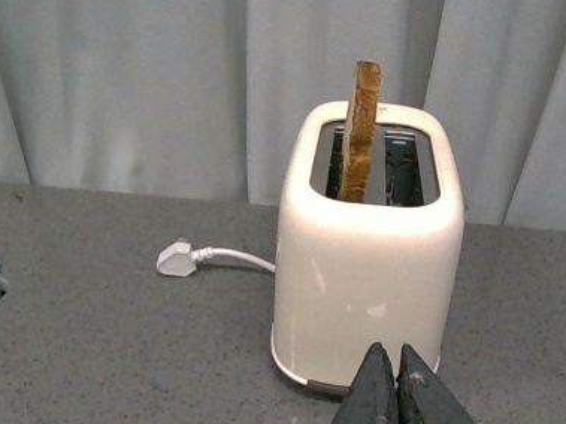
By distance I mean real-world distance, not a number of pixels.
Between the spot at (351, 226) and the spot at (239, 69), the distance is 33 cm.
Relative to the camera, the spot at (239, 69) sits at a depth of 65 cm.
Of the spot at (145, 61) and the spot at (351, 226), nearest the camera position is the spot at (351, 226).
